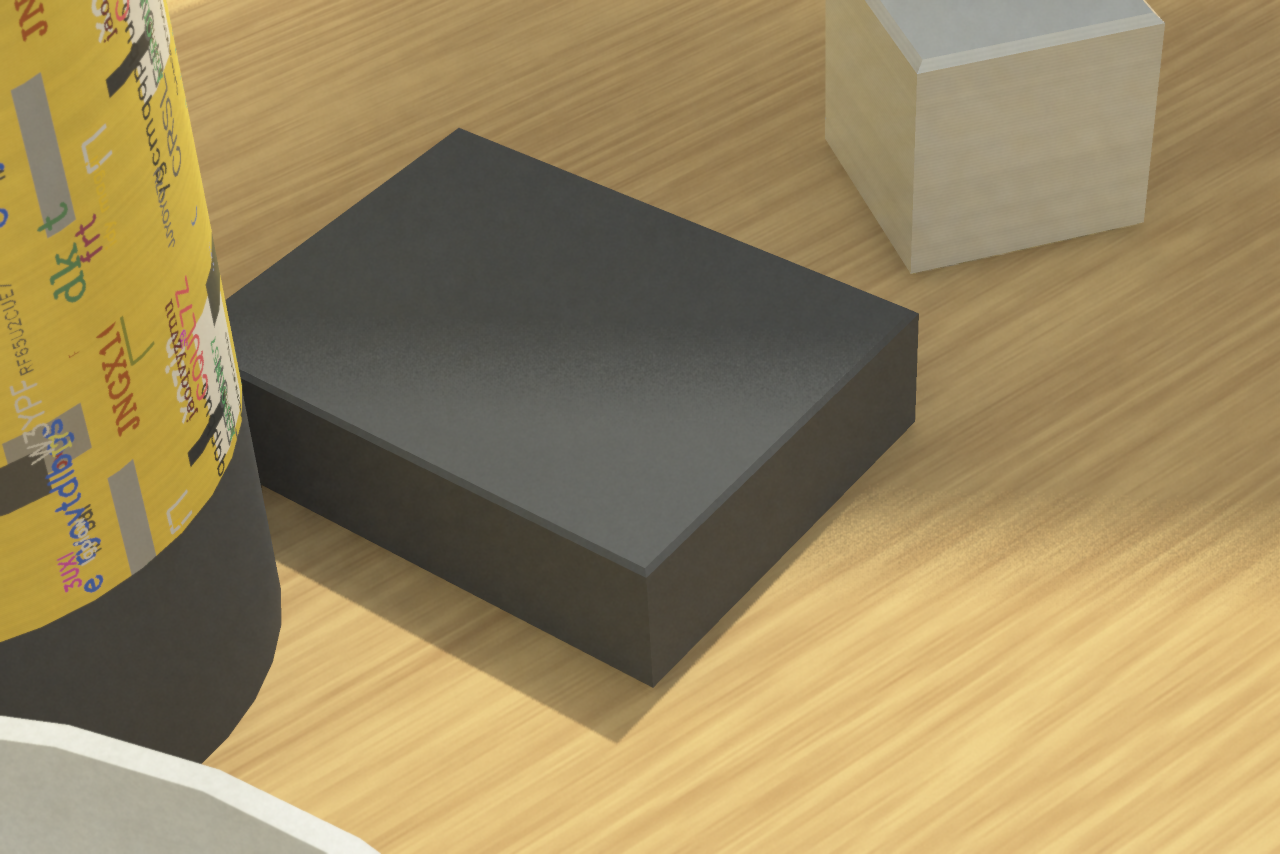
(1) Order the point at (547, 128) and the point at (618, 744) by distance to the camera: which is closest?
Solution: The point at (618, 744).
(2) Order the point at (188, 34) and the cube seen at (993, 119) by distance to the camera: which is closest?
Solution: The cube seen at (993, 119).
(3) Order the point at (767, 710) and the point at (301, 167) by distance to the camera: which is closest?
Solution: The point at (767, 710).
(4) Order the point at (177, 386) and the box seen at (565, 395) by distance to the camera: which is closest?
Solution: The point at (177, 386).
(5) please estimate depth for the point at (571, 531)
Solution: About 14 inches.
